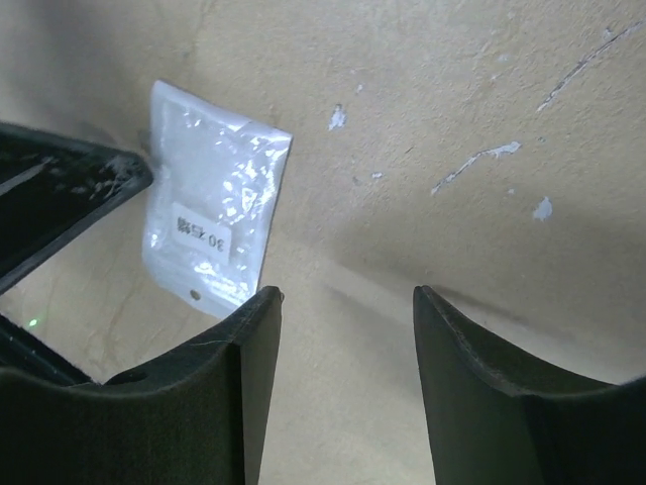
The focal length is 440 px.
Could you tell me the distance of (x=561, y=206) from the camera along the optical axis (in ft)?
0.410

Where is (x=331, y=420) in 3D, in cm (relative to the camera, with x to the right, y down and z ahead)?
(0.4, 8.4, 20.5)

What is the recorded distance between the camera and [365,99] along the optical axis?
0.139 metres

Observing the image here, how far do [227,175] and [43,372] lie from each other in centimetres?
22.8

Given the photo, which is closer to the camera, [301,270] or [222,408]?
[222,408]

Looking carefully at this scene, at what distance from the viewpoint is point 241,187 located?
17.4 centimetres

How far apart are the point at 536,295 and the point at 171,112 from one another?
0.150 meters

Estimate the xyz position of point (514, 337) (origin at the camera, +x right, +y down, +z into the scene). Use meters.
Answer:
(0.067, 0.033, 0.148)

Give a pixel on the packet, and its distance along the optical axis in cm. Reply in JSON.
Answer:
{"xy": [210, 224], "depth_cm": 18.7}

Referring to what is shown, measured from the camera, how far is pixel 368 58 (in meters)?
0.134

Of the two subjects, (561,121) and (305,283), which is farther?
(305,283)

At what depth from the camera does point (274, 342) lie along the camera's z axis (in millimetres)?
132

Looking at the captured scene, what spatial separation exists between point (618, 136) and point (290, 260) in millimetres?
119

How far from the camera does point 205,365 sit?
8.2 cm

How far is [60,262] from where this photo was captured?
0.822 feet

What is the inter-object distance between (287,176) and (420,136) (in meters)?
0.052

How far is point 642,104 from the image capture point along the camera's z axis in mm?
107

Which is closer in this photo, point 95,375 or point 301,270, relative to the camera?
point 301,270
